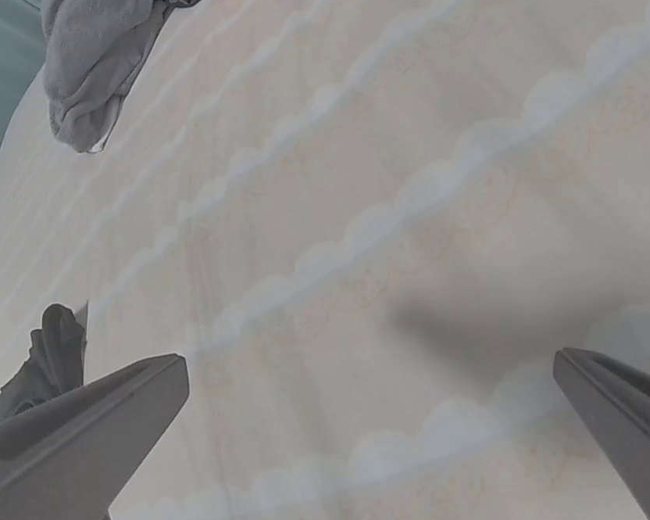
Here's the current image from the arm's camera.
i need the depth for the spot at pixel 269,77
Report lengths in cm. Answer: 22.1 centimeters.
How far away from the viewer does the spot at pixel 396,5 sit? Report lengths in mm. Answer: 170 millimeters.
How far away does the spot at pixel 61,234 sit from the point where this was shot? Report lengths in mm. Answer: 405 millimeters.
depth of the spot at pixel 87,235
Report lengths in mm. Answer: 347 millimeters.
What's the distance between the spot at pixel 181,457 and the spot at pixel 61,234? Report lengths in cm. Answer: 32.0 centimeters.
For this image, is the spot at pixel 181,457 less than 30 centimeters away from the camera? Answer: Yes.
